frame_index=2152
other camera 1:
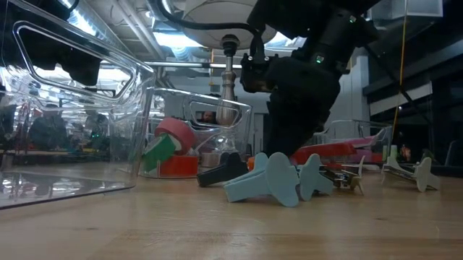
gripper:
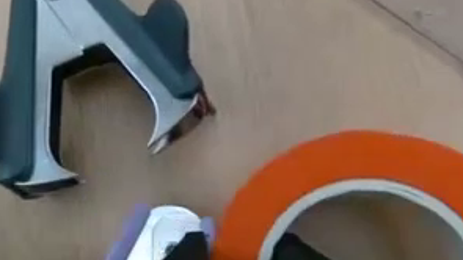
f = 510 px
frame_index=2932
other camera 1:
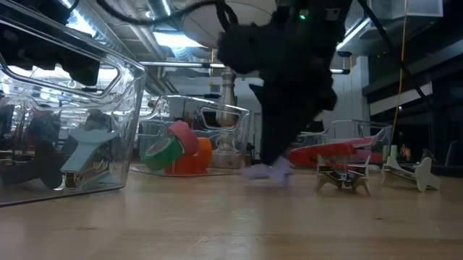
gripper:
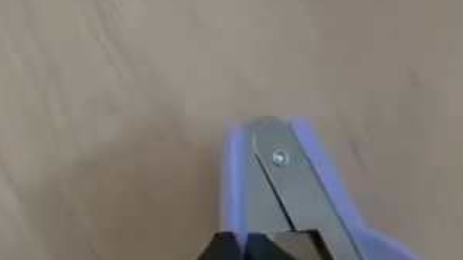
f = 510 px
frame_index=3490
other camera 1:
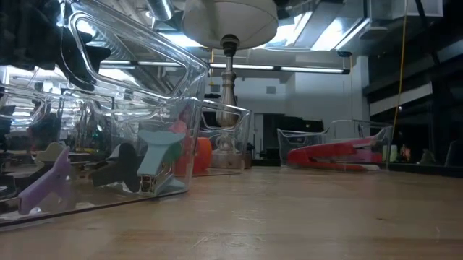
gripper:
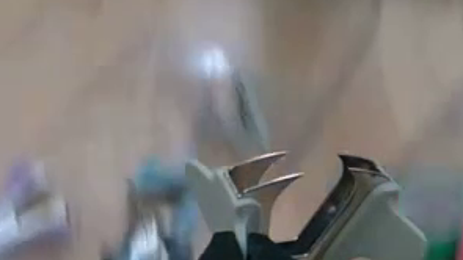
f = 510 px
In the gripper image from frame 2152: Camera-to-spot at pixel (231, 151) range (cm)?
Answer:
12.7 cm.
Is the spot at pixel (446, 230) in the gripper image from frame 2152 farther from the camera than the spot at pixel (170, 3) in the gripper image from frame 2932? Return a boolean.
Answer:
False
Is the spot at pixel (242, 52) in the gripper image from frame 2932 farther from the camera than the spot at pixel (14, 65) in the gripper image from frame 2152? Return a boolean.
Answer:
True
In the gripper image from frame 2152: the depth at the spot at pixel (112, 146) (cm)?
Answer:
12.8 cm.
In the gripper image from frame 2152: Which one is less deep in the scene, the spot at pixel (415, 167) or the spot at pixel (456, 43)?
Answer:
The spot at pixel (415, 167).
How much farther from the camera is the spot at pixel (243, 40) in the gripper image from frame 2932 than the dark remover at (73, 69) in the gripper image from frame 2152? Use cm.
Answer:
2.7 cm.
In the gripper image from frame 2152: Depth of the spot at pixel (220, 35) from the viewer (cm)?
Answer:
13.3 cm.
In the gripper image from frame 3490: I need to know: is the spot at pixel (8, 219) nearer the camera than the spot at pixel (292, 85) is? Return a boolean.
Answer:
True
